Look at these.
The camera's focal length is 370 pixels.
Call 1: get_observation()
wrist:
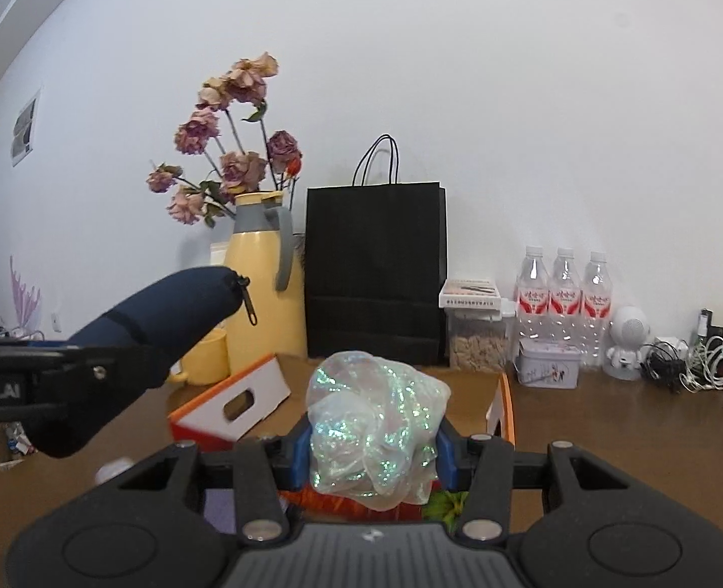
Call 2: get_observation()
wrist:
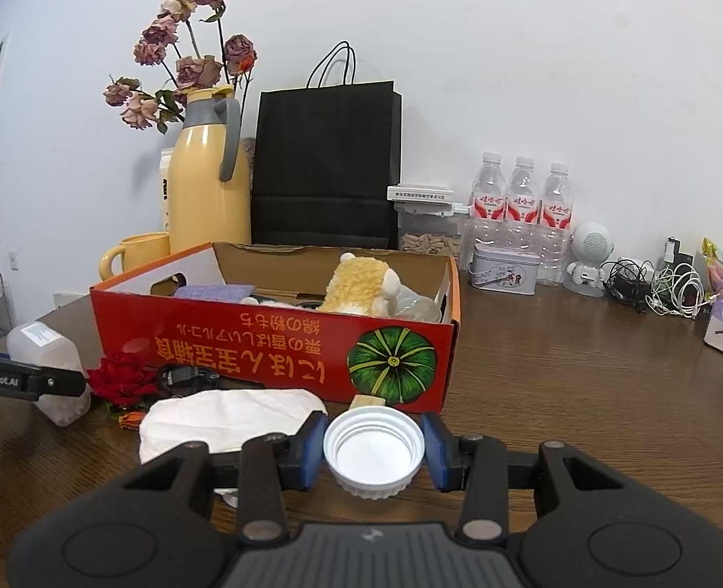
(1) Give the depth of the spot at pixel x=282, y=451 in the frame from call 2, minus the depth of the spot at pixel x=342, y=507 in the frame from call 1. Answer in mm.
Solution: -184
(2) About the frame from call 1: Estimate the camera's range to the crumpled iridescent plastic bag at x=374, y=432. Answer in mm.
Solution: 112
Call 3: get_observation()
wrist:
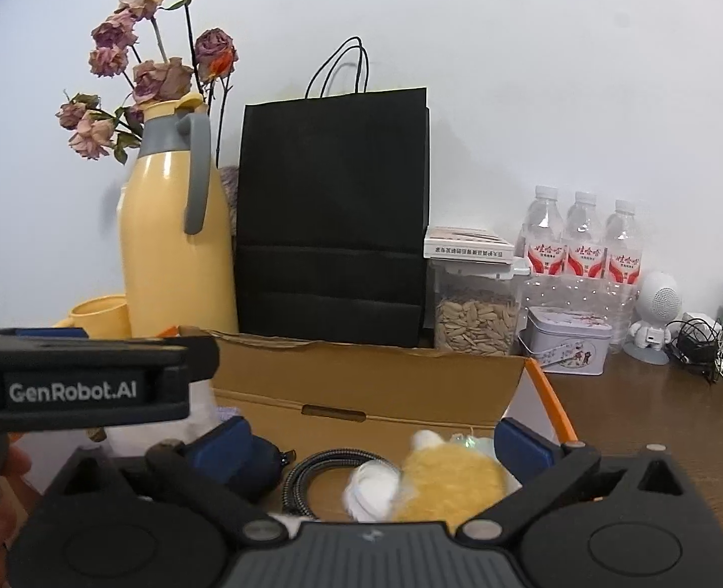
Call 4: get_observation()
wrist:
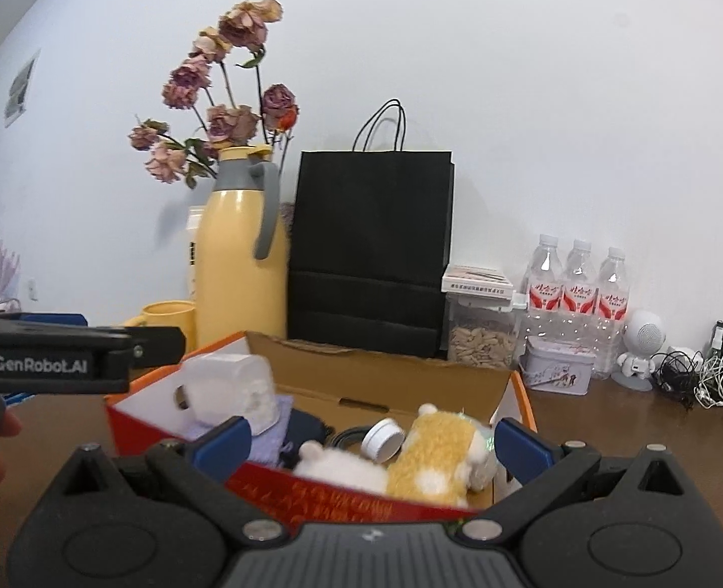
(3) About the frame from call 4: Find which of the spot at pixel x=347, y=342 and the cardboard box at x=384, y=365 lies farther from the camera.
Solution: spot at pixel x=347, y=342
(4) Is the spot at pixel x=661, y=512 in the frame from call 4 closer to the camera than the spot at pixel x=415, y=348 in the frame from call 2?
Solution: yes
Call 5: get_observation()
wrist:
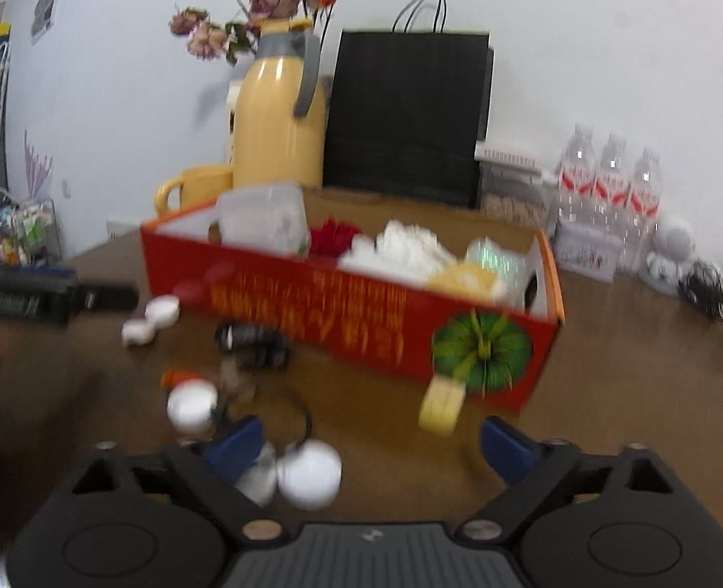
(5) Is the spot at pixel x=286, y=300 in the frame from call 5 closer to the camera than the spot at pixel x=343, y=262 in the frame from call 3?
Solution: yes
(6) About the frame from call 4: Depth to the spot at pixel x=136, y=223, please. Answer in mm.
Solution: 875
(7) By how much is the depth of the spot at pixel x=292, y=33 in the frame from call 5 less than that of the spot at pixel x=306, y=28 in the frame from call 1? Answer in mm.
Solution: 291
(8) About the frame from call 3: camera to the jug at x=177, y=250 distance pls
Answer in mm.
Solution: 362
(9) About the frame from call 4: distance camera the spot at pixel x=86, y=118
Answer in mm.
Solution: 916
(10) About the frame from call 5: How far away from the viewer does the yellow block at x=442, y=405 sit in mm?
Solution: 204
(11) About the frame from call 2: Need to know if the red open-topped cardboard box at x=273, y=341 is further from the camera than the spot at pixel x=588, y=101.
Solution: no
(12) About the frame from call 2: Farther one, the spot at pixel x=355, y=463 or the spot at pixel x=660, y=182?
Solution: spot at pixel x=660, y=182
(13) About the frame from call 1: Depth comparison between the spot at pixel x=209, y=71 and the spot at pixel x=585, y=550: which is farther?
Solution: spot at pixel x=209, y=71
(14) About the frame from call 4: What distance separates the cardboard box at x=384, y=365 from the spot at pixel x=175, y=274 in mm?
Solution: 669
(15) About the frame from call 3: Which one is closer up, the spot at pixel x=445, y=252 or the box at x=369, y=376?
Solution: box at x=369, y=376
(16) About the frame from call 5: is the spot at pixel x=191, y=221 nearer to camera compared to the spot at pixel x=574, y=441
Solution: no
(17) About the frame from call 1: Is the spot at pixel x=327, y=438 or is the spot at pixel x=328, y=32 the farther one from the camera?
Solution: spot at pixel x=328, y=32
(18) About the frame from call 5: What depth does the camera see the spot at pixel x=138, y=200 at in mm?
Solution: 1036
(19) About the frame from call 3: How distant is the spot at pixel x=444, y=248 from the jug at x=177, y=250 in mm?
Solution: 283
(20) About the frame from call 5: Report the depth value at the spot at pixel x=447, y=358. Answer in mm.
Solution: 217
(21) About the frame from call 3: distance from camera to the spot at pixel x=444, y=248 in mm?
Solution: 390
